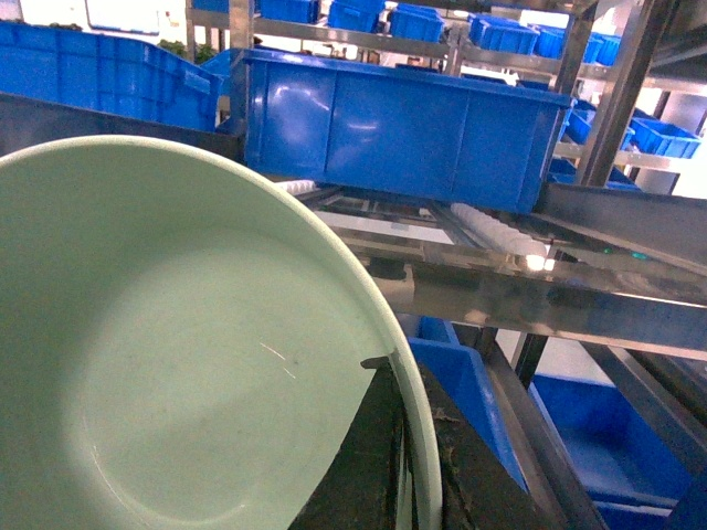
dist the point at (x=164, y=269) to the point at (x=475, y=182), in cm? 62.0 centimetres
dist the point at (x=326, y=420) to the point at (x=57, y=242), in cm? 7.5 centimetres
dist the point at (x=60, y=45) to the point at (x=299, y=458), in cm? 76.2 centimetres
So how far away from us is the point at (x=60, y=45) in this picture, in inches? 24.8 inches
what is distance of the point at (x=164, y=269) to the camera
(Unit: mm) 113 millimetres
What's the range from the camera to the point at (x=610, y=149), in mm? 851 millimetres
